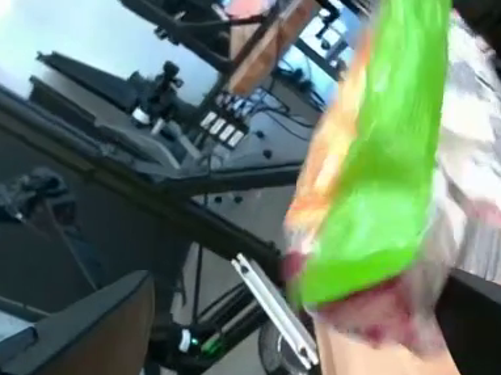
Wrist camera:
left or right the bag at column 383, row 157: Right
